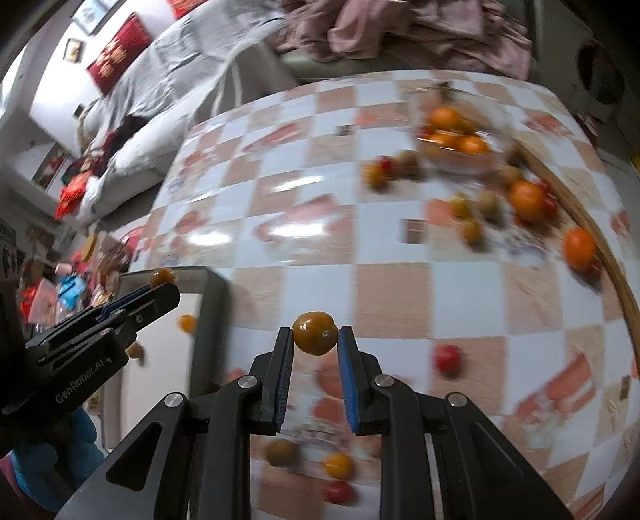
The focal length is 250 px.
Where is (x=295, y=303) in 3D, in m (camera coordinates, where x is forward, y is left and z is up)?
(0.219, 0.016, -0.027)

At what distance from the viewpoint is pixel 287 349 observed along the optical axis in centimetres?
9.8

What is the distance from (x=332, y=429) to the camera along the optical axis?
168 mm

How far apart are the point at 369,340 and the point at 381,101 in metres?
0.325

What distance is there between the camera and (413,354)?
16.9 centimetres

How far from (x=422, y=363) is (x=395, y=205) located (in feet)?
0.473

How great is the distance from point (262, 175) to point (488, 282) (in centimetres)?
28.6

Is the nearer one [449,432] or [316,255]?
[449,432]

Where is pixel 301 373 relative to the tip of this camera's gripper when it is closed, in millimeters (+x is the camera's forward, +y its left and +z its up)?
(64, 12, -48)

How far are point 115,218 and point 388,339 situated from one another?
8.129 ft

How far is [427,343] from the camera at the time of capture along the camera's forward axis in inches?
6.65

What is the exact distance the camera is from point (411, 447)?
4.5 centimetres

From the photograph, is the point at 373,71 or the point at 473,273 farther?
the point at 373,71

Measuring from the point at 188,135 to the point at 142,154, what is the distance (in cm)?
99.6

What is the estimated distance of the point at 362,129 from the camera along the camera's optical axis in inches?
10.84

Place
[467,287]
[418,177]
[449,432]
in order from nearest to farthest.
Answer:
[449,432]
[467,287]
[418,177]

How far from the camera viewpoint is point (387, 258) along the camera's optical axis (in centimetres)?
20.5

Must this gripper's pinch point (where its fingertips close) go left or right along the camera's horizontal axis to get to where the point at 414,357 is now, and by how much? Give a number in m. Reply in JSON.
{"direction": "right", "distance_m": 0.075}

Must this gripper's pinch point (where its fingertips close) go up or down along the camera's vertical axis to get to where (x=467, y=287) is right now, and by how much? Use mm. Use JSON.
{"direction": "up", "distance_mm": 25}

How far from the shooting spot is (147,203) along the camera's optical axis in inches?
58.23

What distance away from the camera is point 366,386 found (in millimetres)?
73

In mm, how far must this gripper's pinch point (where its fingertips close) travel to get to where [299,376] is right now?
82

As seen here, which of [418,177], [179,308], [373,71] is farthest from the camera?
[373,71]

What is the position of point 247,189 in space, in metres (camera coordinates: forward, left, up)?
(0.301, 0.087, 0.109)

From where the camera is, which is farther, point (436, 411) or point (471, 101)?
point (471, 101)

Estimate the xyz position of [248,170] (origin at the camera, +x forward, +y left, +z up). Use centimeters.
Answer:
(31.7, 9.3, 14.4)

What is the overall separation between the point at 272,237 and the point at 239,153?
19.1cm
